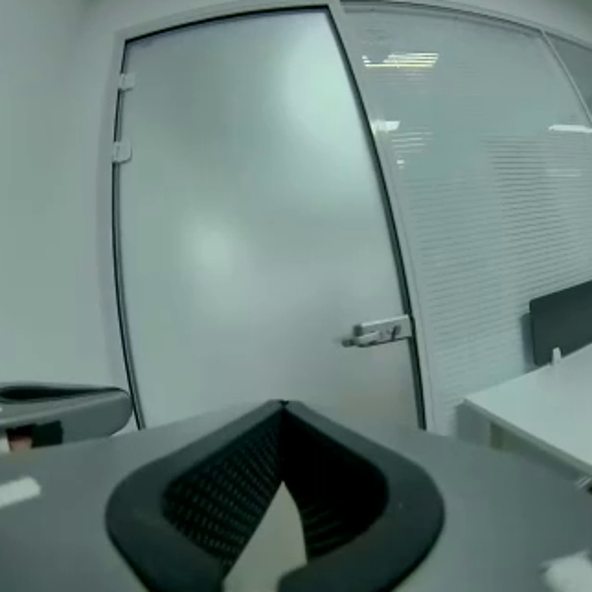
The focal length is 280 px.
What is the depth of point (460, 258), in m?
0.772
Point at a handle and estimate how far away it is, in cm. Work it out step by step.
Location: (377, 335)
Endpoints: (345, 337), (411, 327)
Size in pixels = √((411 − 345)² + (337 − 327)²) = 67 px
Actual size ≈ 19.1 cm
Distance = focal length × actual size / size in pixels = 280 × 19.1 / 67 = 79.8 cm
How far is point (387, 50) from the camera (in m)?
0.863
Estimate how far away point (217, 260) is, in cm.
78.9
